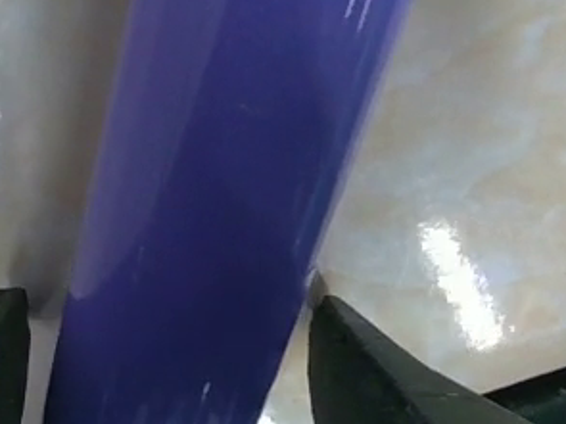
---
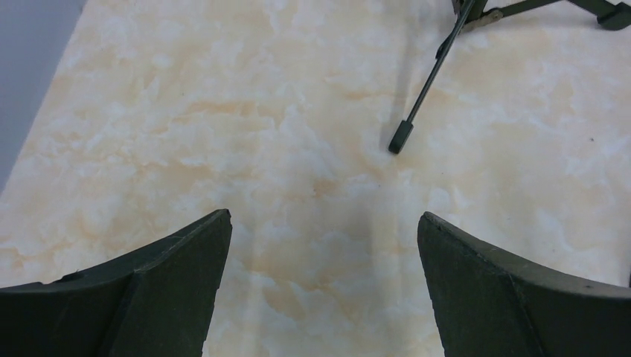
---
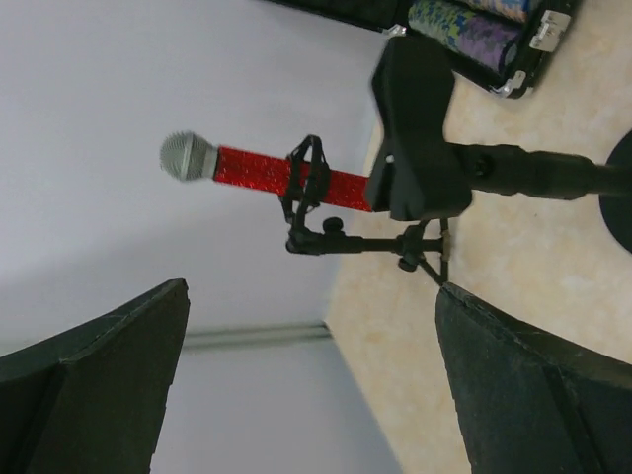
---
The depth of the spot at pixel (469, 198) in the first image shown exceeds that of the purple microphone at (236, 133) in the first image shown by 3.3 cm.
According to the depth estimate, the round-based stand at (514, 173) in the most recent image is 20.3 cm from the camera.
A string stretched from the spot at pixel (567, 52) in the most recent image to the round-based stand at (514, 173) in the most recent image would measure 22.9 cm.
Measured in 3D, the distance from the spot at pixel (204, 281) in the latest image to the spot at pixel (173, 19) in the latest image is 41.4 cm.
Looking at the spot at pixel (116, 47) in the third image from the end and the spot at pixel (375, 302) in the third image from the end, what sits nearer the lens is the spot at pixel (116, 47) in the third image from the end.
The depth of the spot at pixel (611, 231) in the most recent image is 31.1 cm.
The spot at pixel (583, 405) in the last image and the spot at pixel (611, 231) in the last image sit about 29.9 cm from each other.
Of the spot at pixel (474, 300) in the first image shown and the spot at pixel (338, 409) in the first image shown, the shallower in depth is the spot at pixel (338, 409) in the first image shown.
